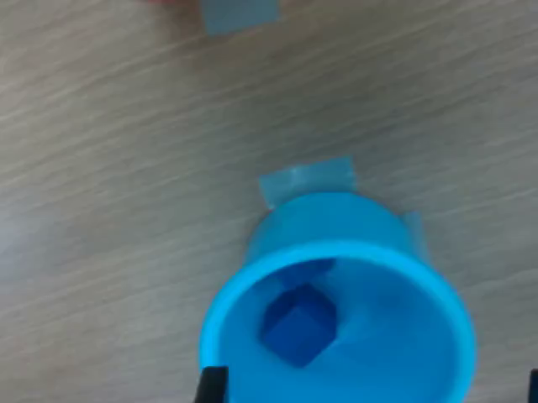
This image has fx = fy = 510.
**Question:** the blue cube at <299, 319> broader than 8 cm
Answer in JSON.
**Answer:** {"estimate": false}

**Question:** In this picture, how far from the camera is the blue cube at <299, 319>? (Unit: centimeters) Answer in JSON.
**Answer:** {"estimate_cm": 23.9}

